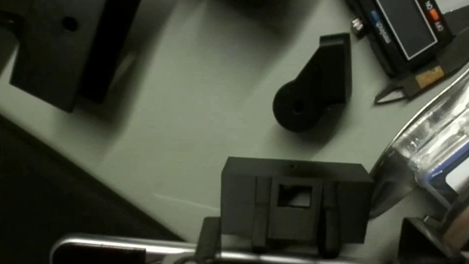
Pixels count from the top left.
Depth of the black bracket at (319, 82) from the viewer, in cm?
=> Estimated at 16.3 centimeters.
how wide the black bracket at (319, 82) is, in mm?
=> Around 25 millimeters across.
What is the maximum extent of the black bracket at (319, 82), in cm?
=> 4.5 centimeters.
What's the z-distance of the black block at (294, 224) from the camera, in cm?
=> Looks like 15.9 centimeters.
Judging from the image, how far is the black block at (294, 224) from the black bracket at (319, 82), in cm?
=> roughly 6.4 centimeters
